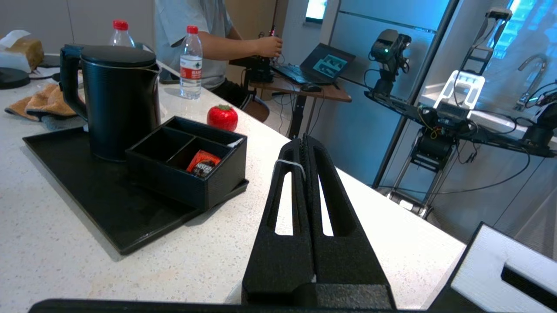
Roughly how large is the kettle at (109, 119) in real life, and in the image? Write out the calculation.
Physical size ≈ 20.6 cm
Edges: (109, 160), (110, 46)
Size in pixels = √((110 − 109)² + (160 − 46)²) = 114 px
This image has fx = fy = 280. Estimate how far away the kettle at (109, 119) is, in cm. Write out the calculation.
Depth = focal length × physical size ÷ size in pixels = 280 × 20.6 ÷ 114 = 50.6 cm
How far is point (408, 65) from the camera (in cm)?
132.9
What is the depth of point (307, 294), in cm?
6.3
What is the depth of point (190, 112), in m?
0.786
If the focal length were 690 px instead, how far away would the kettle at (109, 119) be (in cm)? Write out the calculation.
Depth = focal length × physical size ÷ size in pixels = 690 × 20.6 ÷ 114 = 124.7 cm
